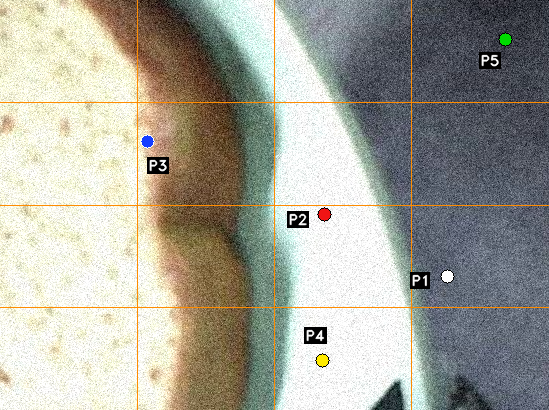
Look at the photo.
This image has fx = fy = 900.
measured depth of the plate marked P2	14.2 centimeters.
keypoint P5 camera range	27.9 centimeters.
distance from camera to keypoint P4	14.8 centimeters.
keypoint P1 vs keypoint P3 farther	Keypoint P1.
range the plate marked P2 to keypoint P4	2.5 centimeters.
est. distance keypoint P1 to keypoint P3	14.6 centimeters.
